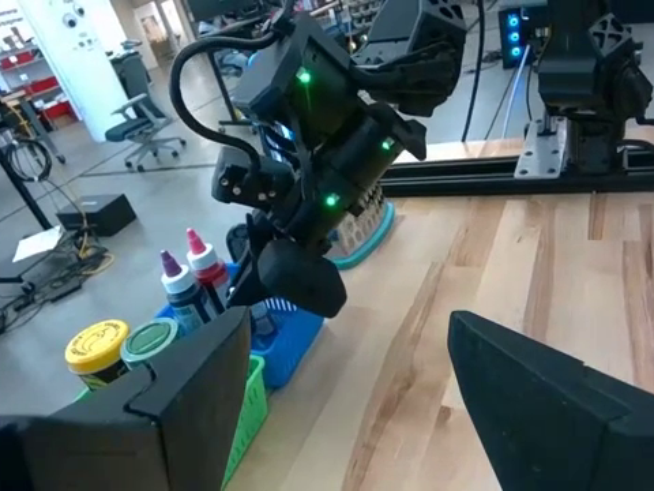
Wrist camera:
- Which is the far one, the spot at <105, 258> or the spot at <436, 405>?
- the spot at <105, 258>
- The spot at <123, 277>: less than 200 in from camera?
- yes
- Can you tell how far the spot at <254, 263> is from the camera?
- 14.1 in
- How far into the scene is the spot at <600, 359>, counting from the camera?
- 13.0 in
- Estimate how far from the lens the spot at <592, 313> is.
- 14.5 in
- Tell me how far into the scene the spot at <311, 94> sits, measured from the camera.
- 11.7 in
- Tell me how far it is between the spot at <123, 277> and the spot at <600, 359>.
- 104.5 in
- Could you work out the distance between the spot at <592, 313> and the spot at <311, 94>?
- 11.3 in
